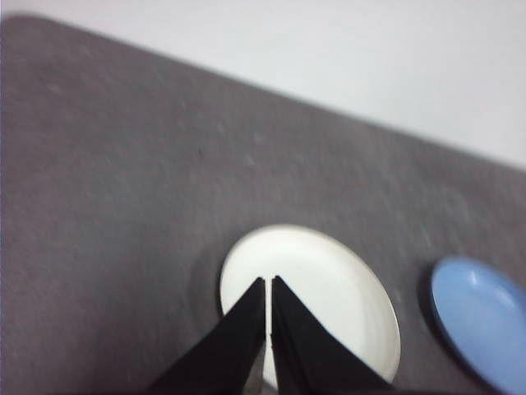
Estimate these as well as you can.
Project the fingertip-to-white plate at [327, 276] vector onto the approach axis: how long is it?
11.4 in.

What lateral offset separates the white plate from the gripper's fingertips?
Right 2.8 in.

